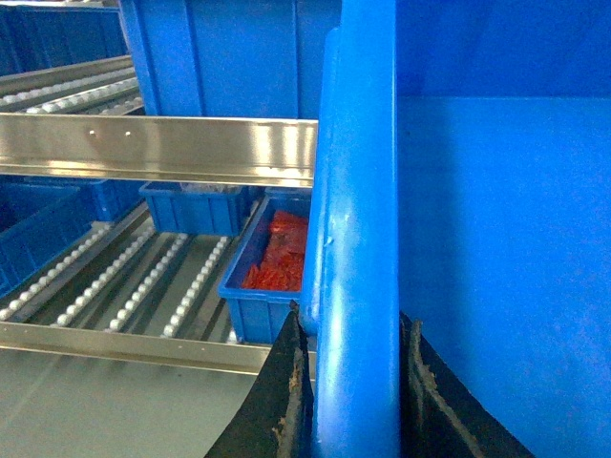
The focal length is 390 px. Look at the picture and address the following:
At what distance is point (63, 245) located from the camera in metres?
1.095

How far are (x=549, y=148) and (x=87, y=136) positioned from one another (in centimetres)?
55.3

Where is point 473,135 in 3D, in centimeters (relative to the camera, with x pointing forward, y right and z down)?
(27.7, 11.4, -7.4)

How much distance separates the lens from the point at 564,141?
0.272m

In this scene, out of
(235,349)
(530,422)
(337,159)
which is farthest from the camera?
(235,349)

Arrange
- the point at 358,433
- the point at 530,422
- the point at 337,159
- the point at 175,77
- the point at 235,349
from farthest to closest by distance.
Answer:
1. the point at 235,349
2. the point at 175,77
3. the point at 530,422
4. the point at 337,159
5. the point at 358,433

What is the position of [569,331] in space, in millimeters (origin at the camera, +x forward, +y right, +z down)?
(224, 149, 55)

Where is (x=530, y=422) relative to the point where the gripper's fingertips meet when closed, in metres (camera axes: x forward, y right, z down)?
(0.105, 0.107, 0.076)

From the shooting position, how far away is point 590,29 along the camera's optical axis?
21.6 cm

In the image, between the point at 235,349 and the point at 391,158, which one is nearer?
the point at 391,158

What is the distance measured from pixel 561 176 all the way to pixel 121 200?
1279 millimetres

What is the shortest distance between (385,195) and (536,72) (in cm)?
23.9

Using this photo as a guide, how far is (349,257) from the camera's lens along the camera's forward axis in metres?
0.080

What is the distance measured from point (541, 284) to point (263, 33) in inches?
16.96

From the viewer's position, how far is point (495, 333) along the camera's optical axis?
0.744 feet

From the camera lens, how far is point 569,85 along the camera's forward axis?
26.7 centimetres

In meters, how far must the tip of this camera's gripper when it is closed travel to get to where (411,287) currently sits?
0.118

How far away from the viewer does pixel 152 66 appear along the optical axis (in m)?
0.536

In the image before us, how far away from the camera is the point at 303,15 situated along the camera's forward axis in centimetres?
45.8

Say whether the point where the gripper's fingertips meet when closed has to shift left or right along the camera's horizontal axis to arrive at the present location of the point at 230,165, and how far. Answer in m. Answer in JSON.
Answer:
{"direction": "left", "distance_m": 0.120}

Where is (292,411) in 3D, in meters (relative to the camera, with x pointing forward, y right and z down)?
(0.067, -0.004, 0.030)

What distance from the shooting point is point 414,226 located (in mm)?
240

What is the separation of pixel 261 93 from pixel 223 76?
0.054m

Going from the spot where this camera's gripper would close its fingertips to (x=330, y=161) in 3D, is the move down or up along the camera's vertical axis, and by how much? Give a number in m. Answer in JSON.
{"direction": "up", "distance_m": 0.040}

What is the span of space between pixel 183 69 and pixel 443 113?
39.4 cm

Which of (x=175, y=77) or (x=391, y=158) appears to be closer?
(x=391, y=158)

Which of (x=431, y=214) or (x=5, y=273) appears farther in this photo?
(x=5, y=273)
